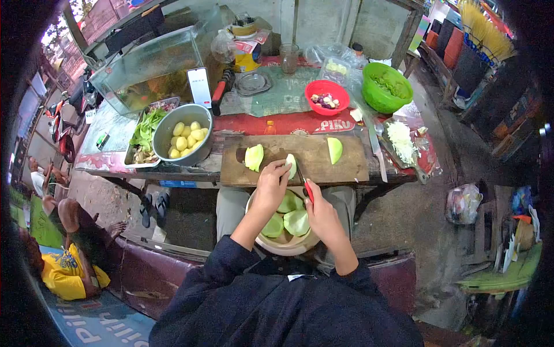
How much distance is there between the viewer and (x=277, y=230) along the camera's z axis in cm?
51.8

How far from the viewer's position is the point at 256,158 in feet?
1.510

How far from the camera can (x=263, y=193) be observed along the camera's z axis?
0.389m

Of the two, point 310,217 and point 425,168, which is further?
point 425,168

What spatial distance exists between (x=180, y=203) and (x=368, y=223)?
1313 mm

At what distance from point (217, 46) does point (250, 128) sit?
351mm

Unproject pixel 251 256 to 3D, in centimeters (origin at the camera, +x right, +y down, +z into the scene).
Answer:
(-7.0, 20.2, 37.7)

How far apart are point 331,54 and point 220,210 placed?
77.8 cm

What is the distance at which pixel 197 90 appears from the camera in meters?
0.521

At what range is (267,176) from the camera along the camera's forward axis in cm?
39.6

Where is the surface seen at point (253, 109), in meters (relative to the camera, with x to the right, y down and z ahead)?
(-0.094, -0.206, 0.588)

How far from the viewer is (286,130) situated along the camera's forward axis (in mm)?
564

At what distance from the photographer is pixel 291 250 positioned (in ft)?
1.414

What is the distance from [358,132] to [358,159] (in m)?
0.125

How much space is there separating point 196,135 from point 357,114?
1.764ft

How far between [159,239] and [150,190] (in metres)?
0.403

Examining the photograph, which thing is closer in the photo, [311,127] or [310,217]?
[310,217]

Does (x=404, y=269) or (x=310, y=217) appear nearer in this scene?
(x=310, y=217)

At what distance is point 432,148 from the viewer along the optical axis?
0.543m

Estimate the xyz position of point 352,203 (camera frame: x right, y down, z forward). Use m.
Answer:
(0.215, 0.102, 0.502)

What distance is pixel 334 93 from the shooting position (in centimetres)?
58.7
